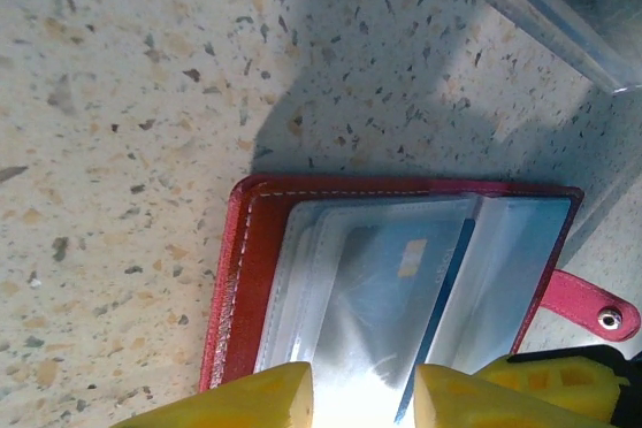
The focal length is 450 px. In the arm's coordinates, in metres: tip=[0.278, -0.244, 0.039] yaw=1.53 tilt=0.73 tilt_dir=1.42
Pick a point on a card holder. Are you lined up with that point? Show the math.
Card holder: pixel (247, 275)
Going straight down, the gripper lands at: (306, 333)
Offset right in the picture ≈ -0.011 m
Offset up in the picture ≈ 0.022 m
Picture right, in the arm's axes = (cos(yaw), sin(yaw)) = (cos(1.53), sin(1.53)) = (0.041, 0.999)
Picture up, in the arm's axes = (-sin(yaw), cos(yaw)) = (-0.999, 0.041)
Move = offset right · picture right + offset up · picture up = -0.011 · (0.041, 0.999) + 0.022 · (-0.999, 0.041) = (-0.022, -0.010) m
Target = tip + move = (0.278, -0.244) + (-0.022, -0.010) = (0.256, -0.254) m
Distance to move = √((-0.022)² + (-0.010)²) = 0.024 m
Lined up (within 0.02 m)? 0.024 ≥ 0.02, so no
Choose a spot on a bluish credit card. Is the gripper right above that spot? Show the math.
Bluish credit card: pixel (391, 281)
Going straight down, the gripper lands at: (306, 333)
Offset right in the picture ≈ 0.027 m
Offset up in the picture ≈ 0.002 m
Picture right, in the arm's axes = (cos(yaw), sin(yaw)) = (cos(1.53), sin(1.53)) = (0.041, 0.999)
Picture up, in the arm's axes = (-sin(yaw), cos(yaw)) = (-0.999, 0.041)
Move = offset right · picture right + offset up · picture up = 0.027 · (0.041, 0.999) + 0.002 · (-0.999, 0.041) = (-0.001, 0.027) m
Target = tip + move = (0.278, -0.244) + (-0.001, 0.027) = (0.277, -0.217) m
Distance to move = √((-0.001)² + 0.027²) = 0.027 m
Lined up (within 0.02 m)? 0.027 ≥ 0.02, so no
